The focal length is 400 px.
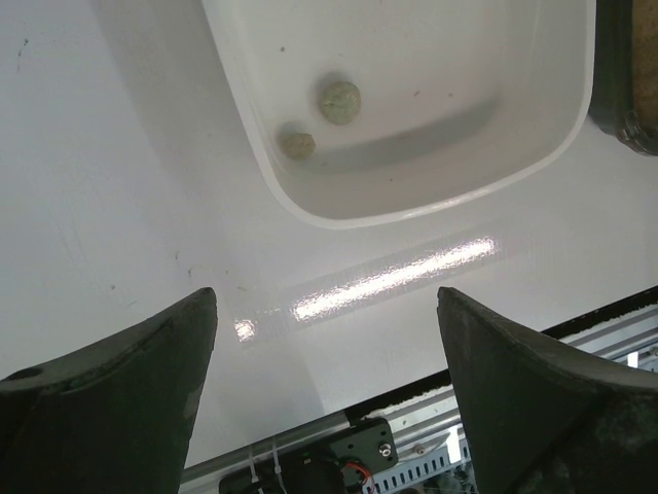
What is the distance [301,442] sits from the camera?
44.5 cm

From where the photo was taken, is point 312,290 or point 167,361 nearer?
point 167,361

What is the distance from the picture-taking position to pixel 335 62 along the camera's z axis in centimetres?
33.8

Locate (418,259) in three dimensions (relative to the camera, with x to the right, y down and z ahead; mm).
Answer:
(90, 13, 415)

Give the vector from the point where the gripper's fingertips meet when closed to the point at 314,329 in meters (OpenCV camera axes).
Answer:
(-0.016, 0.065, 0.261)

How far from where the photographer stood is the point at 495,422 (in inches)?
3.85

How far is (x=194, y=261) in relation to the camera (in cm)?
36.2

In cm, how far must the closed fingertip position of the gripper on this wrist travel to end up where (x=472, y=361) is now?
5.7

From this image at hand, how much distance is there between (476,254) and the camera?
42.9 centimetres

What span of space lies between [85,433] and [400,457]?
485 mm

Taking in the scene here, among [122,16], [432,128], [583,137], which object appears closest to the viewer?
[122,16]

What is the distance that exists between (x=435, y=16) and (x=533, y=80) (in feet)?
0.343

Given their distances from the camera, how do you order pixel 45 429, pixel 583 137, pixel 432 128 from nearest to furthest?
pixel 45 429 → pixel 432 128 → pixel 583 137

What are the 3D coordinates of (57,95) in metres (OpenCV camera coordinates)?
(-0.210, -0.117, 0.303)

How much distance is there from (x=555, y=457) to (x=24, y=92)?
386 millimetres

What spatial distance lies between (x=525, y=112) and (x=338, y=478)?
41.2cm

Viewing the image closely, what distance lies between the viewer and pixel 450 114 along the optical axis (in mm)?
374

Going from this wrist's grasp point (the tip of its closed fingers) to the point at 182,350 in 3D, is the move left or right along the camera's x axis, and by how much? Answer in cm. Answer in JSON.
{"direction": "left", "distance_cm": 4.0}

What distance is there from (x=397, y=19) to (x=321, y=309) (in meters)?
0.274

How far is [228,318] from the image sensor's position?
0.386 metres

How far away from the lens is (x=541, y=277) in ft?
1.500

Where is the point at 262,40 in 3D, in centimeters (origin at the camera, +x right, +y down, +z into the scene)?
(-5.6, -16.7, 32.0)

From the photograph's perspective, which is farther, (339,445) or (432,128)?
(339,445)

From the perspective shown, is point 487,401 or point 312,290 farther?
point 312,290

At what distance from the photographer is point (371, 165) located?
370 mm

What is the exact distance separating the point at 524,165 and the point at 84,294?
39.2cm

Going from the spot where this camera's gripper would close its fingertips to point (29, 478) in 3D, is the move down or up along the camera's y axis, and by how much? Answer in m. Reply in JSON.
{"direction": "down", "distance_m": 0.017}
